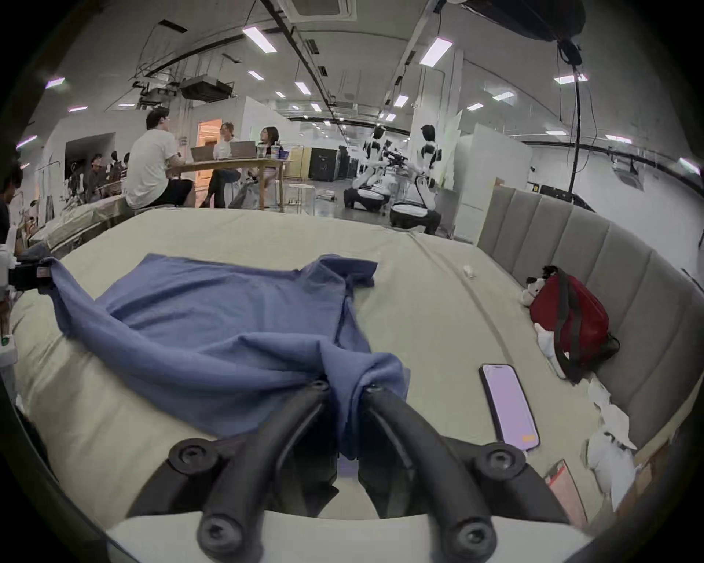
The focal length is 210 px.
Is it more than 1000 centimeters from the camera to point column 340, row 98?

No.

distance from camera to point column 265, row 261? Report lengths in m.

0.484 meters.

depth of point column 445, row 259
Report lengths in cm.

67.4 centimeters.

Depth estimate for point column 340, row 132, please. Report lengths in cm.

642.4 centimeters.

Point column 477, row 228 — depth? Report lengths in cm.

264.3 centimeters.

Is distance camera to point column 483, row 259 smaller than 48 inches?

Yes.

